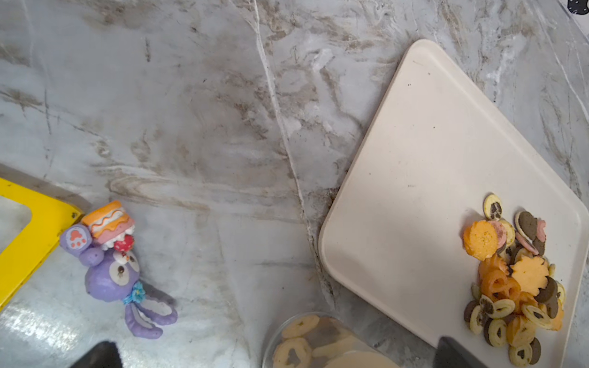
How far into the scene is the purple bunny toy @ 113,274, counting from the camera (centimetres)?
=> 19.4 cm
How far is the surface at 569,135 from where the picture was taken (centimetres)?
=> 47.9 cm
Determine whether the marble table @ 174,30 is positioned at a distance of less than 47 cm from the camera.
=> yes
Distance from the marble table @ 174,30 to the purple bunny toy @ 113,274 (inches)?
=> 7.0 in
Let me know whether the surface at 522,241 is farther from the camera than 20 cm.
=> yes
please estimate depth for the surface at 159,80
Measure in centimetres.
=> 23.9 cm
